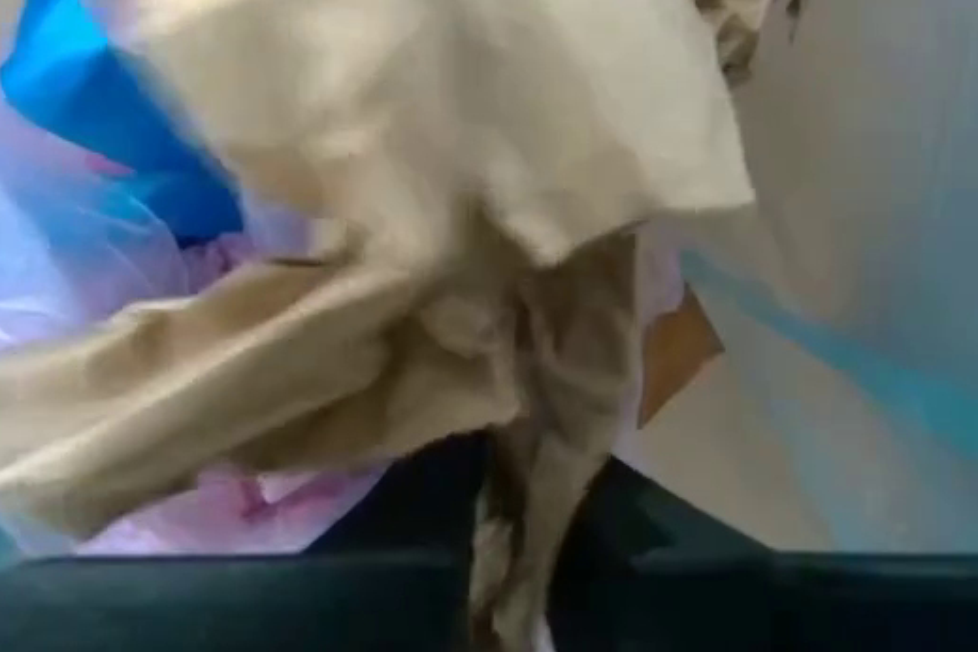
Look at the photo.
Find how much the brown paper wad near (400, 336) is above or below the end effector axis, per the wrist camera. Roughly is fine. -> 3 cm up
Before grasping the brown paper wad near (400, 336), should you move the gripper right? -> nope
How far does the brown paper wad near (400, 336) lie from the point of view of this shot? Roughly is fine. -> about 8 cm
